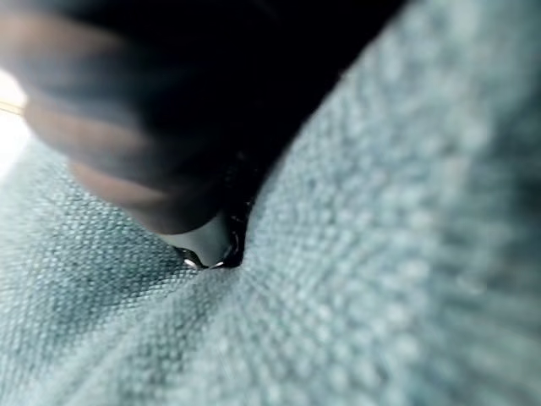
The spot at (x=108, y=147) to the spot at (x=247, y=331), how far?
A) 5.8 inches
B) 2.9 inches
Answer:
B
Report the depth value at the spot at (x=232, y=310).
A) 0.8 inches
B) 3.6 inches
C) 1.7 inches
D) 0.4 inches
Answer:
B
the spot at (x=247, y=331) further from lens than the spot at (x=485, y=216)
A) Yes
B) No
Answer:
A
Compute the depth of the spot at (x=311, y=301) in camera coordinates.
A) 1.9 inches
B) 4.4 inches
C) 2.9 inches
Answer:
C
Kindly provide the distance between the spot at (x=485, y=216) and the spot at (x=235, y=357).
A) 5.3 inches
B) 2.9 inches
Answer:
B
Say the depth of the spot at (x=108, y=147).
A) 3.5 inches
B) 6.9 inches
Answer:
A
